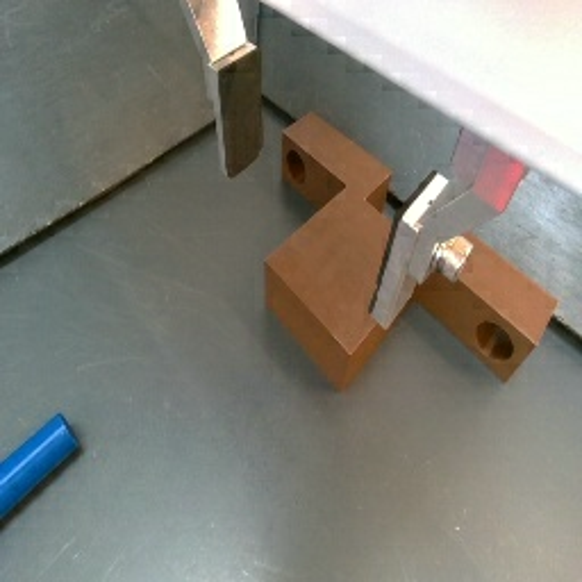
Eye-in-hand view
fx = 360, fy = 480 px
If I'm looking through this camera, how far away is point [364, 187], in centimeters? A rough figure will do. 22 cm
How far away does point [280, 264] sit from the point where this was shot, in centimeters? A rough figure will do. 19 cm
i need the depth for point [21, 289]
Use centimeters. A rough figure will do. 21 cm
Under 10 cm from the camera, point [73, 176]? No
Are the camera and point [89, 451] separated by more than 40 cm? No
